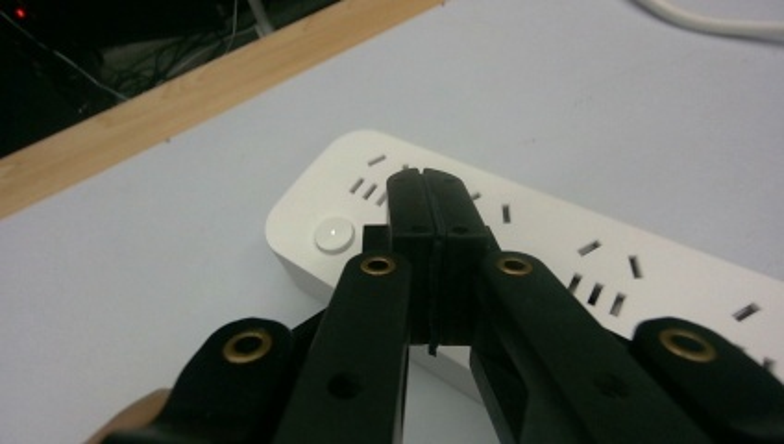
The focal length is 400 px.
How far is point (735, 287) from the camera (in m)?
0.117
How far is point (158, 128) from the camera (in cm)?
29.5
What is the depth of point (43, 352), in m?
0.181
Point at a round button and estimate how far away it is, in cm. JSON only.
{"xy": [335, 228], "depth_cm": 15.3}
